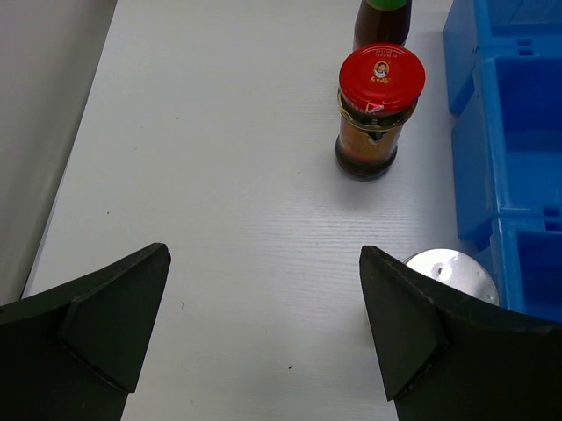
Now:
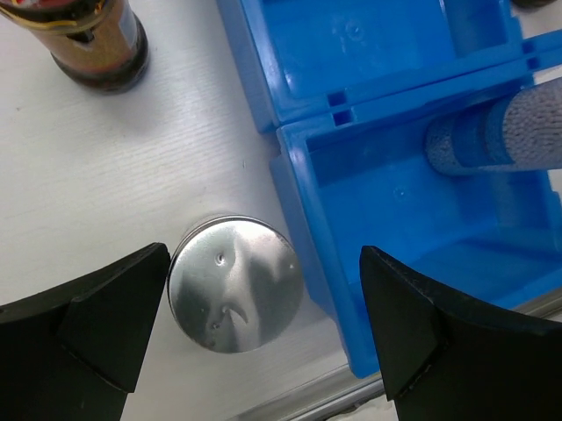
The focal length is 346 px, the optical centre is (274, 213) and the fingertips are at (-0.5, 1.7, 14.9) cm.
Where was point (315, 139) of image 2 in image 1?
[525, 234]
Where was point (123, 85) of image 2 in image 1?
[369, 175]
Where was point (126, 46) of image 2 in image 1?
[389, 150]
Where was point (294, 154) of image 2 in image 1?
[505, 237]
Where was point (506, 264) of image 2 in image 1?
out of view
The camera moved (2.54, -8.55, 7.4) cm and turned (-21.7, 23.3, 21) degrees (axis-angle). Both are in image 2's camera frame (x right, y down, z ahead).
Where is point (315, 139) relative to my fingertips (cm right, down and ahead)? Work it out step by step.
In image 1: (525, 234)
Lens distortion: small
Corrected for the turn = (525, 234) rotated by (21.7, -23.3, -21) degrees = (334, 47)
Shift in y = 47 - 139 = -92 px
Pixels from centre = 47 - 213 = -166 px
Depth = (focal length * move down - pixels from centre * move ahead) / shift = (346 * (-8.55) - (-166) * 7.4) / (-92) = (-2958.3 - (-1228.4)) / (-92) = -1729.9 / (-92) = 18.8 cm
Right of the camera = (x - centre x) * depth / focal length = (315 - 274) * 18.8 / 346 = 2.2 cm
Down from the camera = (y - centre y) * depth / focal length = (139 - 213) * 18.8 / 346 = -4.0 cm
From the fingertips = (right, down, depth) - fingertips = (2.2, -4.0, 18.8) - (-0.5, 1.7, 14.9) = (2.7, -5.7, 3.9) cm
Between the fingers? no
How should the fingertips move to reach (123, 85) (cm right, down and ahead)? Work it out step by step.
In image 1: (369, 175)
Lens distortion: small
Corrected for the turn = (369, 175) rotated by (21.7, -23.3, -21) degrees = (181, 23)
Shift in y = 23 - 85 = -62 px
Pixels from centre = 23 - 213 = -190 px
Depth = (focal length * move down - pixels from centre * move ahead) / shift = (346 * (-8.55) - (-190) * 7.4) / (-62) = (-2958.3 - (-1406)) / (-62) = -1552.3 / (-62) = 25.0 cm
Right of the camera ≈ -11.0 cm
Down from the camera ≈ -9.4 cm
From the fingertips = (right, down, depth) - fingertips = (-11.0, -9.4, 25.0) - (-0.5, 1.7, 14.9) = (-10.5, -11.1, 10.1) cm
Between the fingers? no
